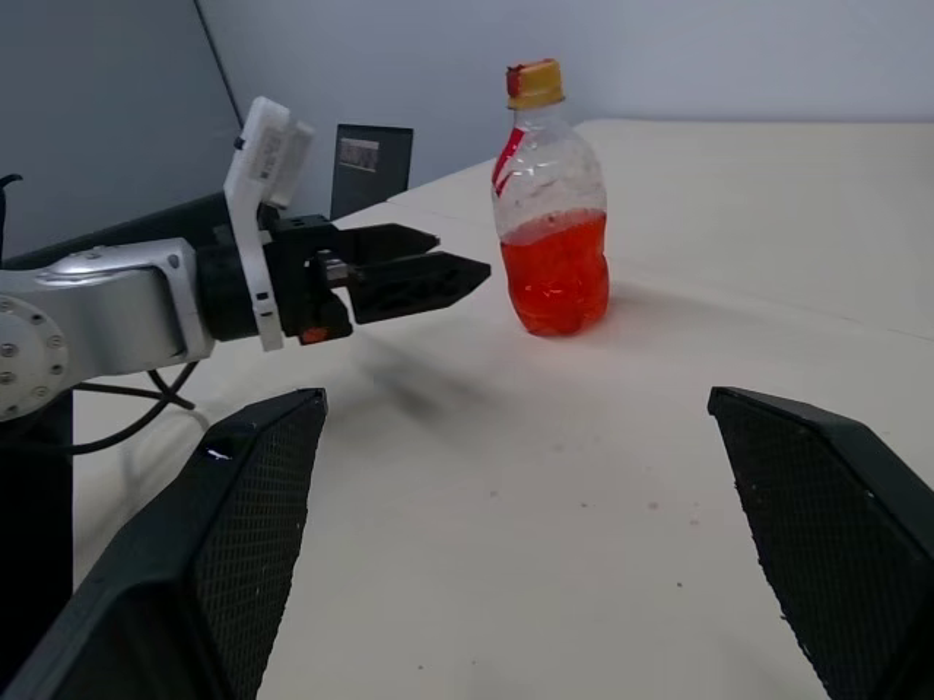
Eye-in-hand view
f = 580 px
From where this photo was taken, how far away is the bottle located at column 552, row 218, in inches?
It's about 12.7 in away.
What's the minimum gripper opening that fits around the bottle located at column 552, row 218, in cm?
Close to 6.6 cm.
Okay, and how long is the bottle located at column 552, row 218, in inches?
Maybe 6.3 in.
